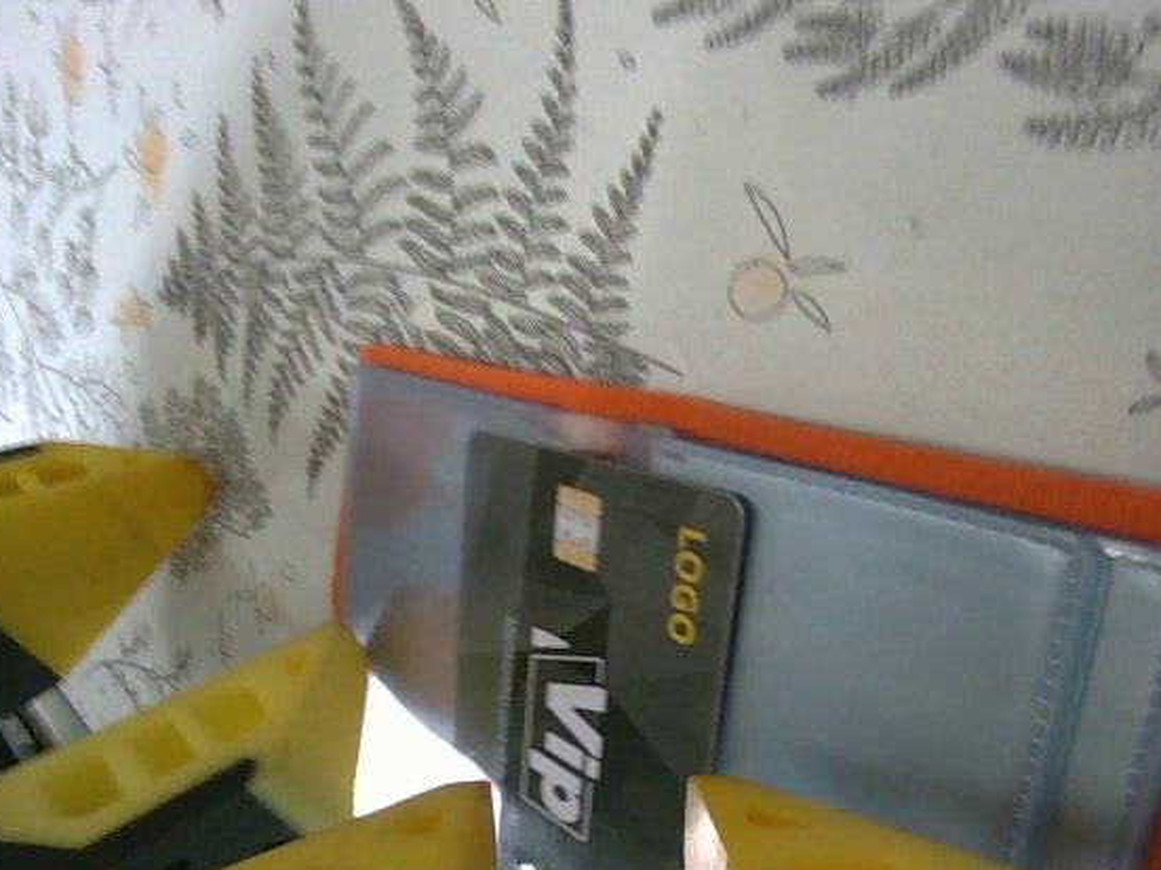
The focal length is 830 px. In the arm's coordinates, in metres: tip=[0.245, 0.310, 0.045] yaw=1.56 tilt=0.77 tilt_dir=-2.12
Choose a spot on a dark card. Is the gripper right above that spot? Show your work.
Dark card: at (607, 633)
Where the gripper would land: (720, 745)
Offset right in the picture ≈ -0.019 m
Offset up in the picture ≈ 0.013 m
Picture right, in the arm's axes = (cos(yaw), sin(yaw)) = (cos(1.56), sin(1.56)) = (0.011, 1.000)
Picture up, in the arm's axes = (-sin(yaw), cos(yaw)) = (-1.000, 0.011)
Move = offset right × picture right + offset up × picture up = -0.019 × (0.011, 1.000) + 0.013 × (-1.000, 0.011) = (-0.013, -0.019) m
New position = tip + move = (0.245, 0.310) + (-0.013, -0.019) = (0.232, 0.291) m
Length of the move = √((-0.013)² + (-0.019)²) = 0.023 m
Lined up (within 0.02 m)? 0.023 ≥ 0.02, so no
